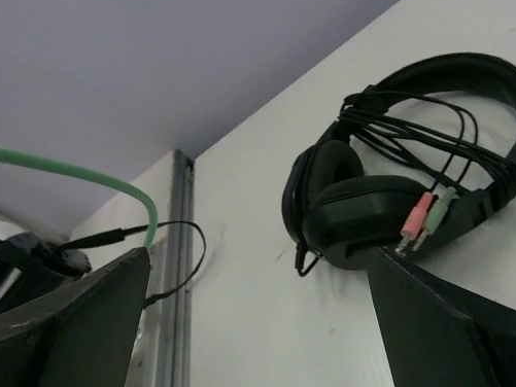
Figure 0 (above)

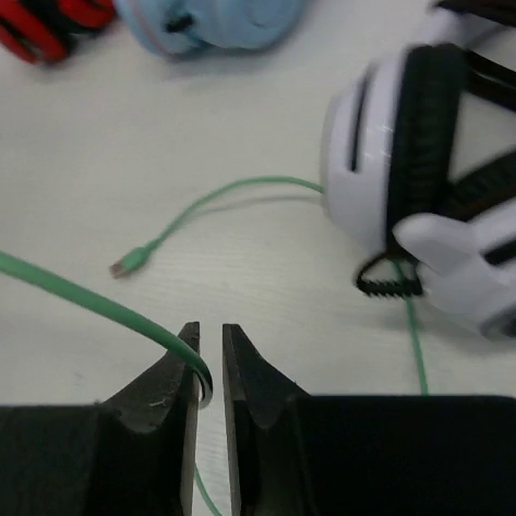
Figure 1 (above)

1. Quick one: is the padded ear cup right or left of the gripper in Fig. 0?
right
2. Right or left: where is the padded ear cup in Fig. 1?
left
